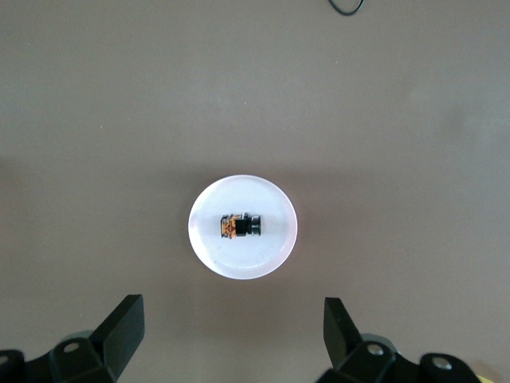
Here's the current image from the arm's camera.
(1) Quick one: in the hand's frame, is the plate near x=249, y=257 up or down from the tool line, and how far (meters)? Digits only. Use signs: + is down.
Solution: 0.098
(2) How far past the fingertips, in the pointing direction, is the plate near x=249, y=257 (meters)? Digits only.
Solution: 0.372
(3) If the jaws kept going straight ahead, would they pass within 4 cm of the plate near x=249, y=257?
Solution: No
